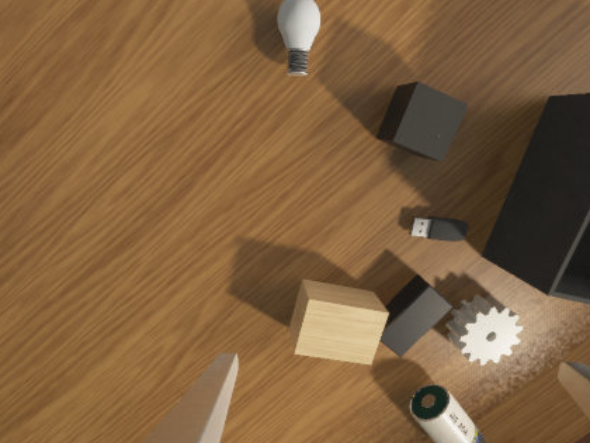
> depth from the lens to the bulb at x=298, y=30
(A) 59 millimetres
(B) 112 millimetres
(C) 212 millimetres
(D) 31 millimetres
C
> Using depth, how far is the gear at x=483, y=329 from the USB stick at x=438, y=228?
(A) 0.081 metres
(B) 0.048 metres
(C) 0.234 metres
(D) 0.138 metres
A
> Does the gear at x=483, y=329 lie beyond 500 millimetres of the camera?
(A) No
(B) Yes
A
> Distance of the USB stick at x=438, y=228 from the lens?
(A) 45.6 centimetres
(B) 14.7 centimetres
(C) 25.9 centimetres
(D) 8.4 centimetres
C
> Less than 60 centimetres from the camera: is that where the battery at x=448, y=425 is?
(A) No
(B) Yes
B
